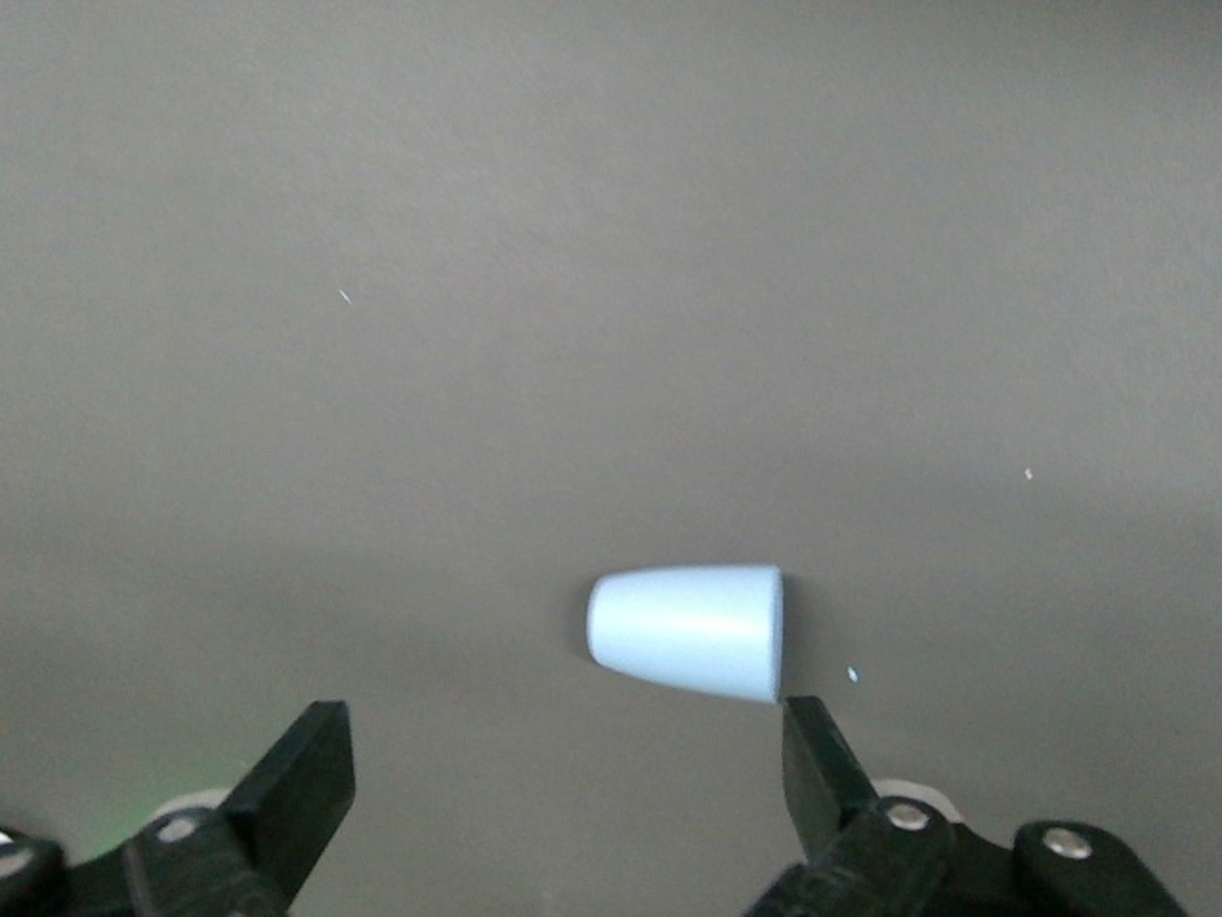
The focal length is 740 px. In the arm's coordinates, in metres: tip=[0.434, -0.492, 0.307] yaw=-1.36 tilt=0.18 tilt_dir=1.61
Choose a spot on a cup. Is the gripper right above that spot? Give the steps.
Cup: pixel (697, 629)
Where the gripper would land: (690, 535)
Gap right in the image ≈ 0.009 m
Gap up in the image ≈ -0.044 m
Image right, in the arm's axes = (cos(yaw), sin(yaw)) = (cos(-1.36), sin(-1.36)) = (0.209, -0.978)
Image up, in the arm's axes = (-sin(yaw), cos(yaw)) = (0.978, 0.209)
Move = gap right * image right + gap up * image up = 0.009 * (0.209, -0.978) + (-0.044) * (0.978, 0.209) = (-0.041, -0.018) m
New position = tip + move = (0.434, -0.492) + (-0.041, -0.018) = (0.393, -0.510) m
Length of the move = sqrt((-0.041)^2 + (-0.018)^2) = 0.045 m
Lined up (within 0.02 m)? 0.045 >= 0.02, so no
